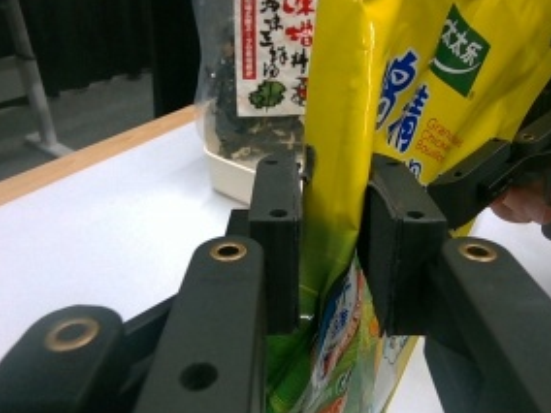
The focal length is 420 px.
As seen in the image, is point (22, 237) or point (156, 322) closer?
point (156, 322)

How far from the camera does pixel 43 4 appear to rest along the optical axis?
2.124 meters

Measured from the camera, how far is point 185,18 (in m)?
1.401

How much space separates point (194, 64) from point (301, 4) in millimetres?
1199

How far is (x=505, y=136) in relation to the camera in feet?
0.573

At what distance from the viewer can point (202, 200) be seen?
0.449 meters

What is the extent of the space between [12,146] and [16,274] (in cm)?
183.1

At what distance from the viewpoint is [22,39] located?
1.605 m

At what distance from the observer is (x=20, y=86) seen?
1708mm

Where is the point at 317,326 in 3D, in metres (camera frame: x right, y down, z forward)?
(0.010, 0.030, 0.103)

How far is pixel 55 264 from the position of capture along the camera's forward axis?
361 millimetres

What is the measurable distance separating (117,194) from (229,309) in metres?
0.421

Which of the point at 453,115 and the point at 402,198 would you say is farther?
the point at 453,115

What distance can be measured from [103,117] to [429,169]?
229.0 centimetres

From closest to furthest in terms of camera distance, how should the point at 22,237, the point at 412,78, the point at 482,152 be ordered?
the point at 412,78 < the point at 482,152 < the point at 22,237

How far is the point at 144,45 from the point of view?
102.60 inches

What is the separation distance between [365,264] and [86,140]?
2100 mm

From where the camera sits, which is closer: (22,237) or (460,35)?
(460,35)

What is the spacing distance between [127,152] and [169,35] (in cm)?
106.1

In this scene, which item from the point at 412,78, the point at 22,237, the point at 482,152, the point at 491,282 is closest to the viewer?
the point at 491,282

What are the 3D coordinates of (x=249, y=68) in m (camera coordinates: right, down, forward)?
(-0.024, -0.130, 0.400)

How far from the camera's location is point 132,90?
8.354ft

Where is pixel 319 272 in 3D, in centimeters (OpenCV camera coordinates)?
(1.1, 1.6, 10.3)
